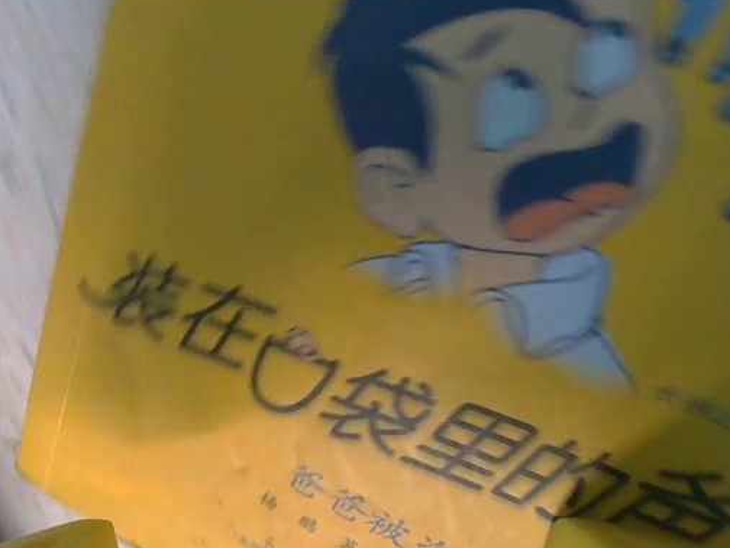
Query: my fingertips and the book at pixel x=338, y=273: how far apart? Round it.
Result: 0.04 m.
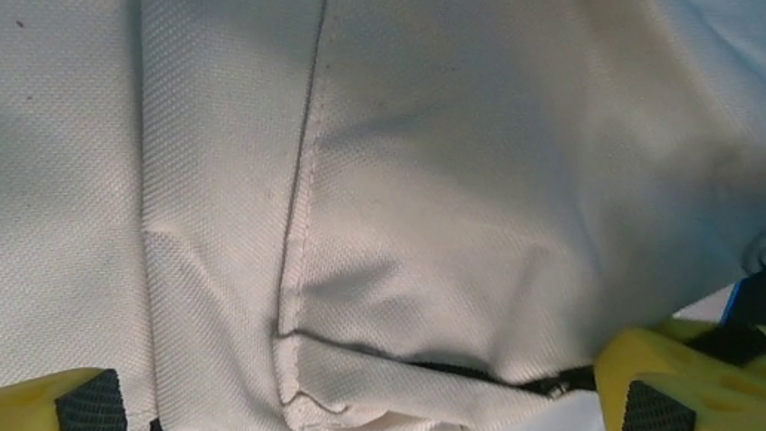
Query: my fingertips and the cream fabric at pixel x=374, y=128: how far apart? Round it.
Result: 0.06 m.
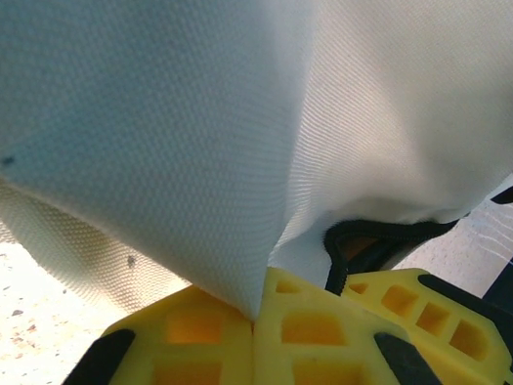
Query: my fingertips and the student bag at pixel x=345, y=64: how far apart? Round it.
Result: 0.07 m.
